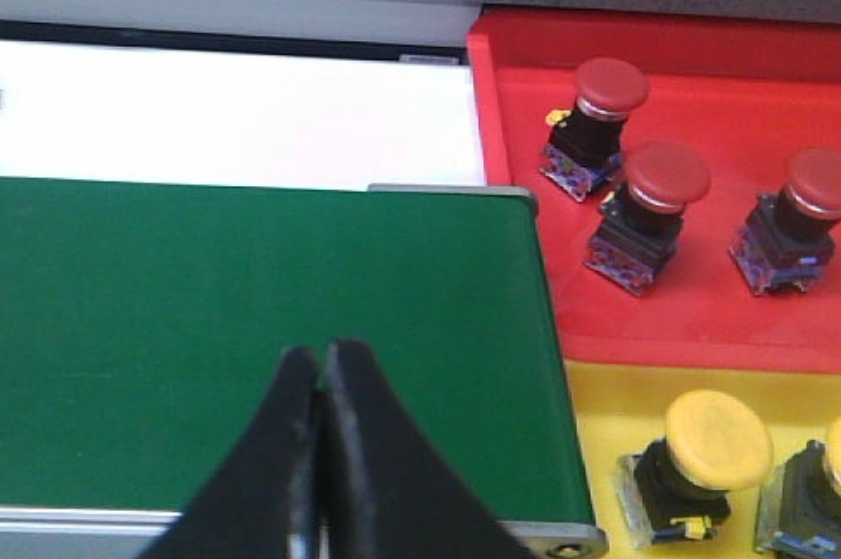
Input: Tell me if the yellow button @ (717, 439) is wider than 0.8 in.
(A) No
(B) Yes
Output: B
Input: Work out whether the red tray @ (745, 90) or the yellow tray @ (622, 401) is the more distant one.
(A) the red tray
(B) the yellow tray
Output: A
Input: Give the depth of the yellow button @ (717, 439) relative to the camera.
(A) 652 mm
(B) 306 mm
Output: B
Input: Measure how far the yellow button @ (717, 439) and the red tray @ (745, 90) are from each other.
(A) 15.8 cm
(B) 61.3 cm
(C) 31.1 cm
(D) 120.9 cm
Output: C
